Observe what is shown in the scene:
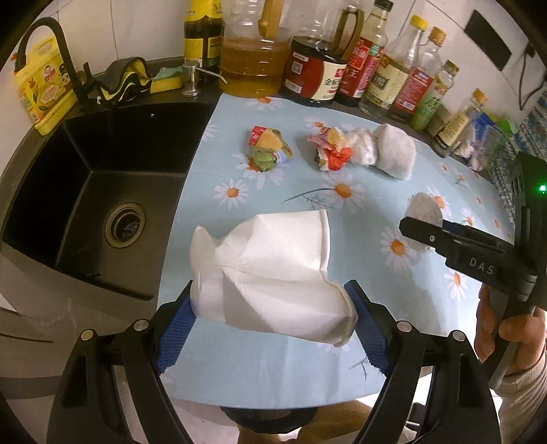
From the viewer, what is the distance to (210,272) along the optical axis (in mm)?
86

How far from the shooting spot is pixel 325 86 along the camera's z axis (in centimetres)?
28.4

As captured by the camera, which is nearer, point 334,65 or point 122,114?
point 334,65

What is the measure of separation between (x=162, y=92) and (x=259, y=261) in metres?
0.39

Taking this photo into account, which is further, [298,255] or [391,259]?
[391,259]

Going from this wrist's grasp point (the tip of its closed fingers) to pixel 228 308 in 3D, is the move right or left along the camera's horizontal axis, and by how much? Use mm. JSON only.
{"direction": "left", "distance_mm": 20}

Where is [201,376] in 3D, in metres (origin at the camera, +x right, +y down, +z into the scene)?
(-0.063, 0.126, 0.140)

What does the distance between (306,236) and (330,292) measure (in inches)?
1.41

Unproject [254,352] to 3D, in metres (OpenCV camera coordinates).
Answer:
(-0.017, 0.106, 0.157)

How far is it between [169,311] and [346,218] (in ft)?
0.67

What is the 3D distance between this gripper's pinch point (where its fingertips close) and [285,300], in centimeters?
4.7

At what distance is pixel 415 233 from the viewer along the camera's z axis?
0.16 metres

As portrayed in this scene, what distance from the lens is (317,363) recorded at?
0.16m

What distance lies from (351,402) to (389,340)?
6.26 inches

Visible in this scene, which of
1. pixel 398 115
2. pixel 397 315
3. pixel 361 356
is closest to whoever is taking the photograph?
pixel 361 356

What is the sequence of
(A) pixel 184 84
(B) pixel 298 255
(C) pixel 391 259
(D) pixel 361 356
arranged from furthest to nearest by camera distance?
(A) pixel 184 84 → (C) pixel 391 259 → (D) pixel 361 356 → (B) pixel 298 255

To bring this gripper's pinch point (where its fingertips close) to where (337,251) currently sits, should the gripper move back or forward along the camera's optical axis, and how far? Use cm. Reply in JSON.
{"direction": "forward", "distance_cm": 8.0}

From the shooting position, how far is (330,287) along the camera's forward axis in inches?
3.97

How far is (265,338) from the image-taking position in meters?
0.16

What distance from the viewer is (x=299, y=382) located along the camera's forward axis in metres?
0.15

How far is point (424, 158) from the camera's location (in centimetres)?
33.0

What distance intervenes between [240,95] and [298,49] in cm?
12.4

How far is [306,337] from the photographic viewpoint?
0.09 m

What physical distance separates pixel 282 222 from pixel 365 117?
354mm

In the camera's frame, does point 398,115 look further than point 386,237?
Yes

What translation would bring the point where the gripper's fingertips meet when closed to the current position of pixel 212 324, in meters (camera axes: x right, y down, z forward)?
(-0.053, 0.047, 0.031)

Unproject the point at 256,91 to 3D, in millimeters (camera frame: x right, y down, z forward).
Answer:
(-30, -229, 300)
